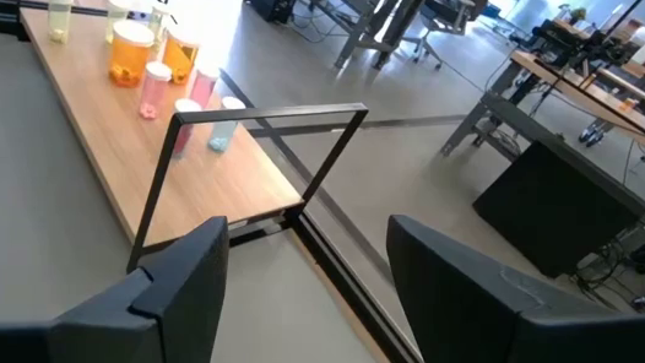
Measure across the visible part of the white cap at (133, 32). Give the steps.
Real span ~ 4.6 cm
Opposite edges: (114, 24), (154, 41)
Span in the image = sqrt((154 - 114)**2 + (41 - 24)**2) = 43 px
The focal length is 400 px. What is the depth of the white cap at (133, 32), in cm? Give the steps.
Depth = focal length * real span / span in the image = 400 * 4.6 / 43 = 42.8 cm
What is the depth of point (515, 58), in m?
2.380
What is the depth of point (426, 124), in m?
3.189
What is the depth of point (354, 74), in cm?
339.2
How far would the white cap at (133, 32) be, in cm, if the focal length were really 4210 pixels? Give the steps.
Depth = focal length * real span / span in the image = 4210 * 4.6 / 43 = 450.4 cm
